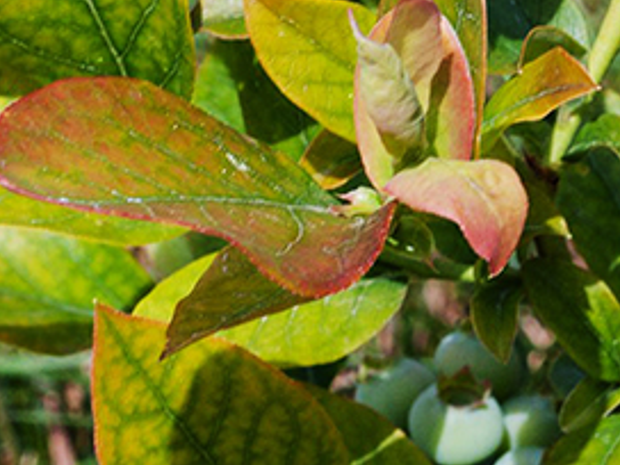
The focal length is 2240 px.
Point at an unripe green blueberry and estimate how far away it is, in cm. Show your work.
Location: (454, 429)
Edges: (406, 418), (502, 436)
Size in pixels = sqrt((502 - 406)^2 + (436 - 418)^2) = 98 px
Real size ≈ 1.3 cm
Depth = focal length * real size / size in pixels = 2240 * 1.3 / 98 = 29.7 cm
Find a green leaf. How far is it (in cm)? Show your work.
Location: (181, 178)
Edges: (3, 115), (377, 251)
Size in pixels = sqrt((377 - 3)^2 + (251 - 115)^2) = 398 px
Real size ≈ 4.0 cm
Depth = focal length * real size / size in pixels = 2240 * 4.0 / 398 = 22.5 cm
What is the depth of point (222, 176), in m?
0.233
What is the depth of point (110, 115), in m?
0.230
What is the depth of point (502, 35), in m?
0.294
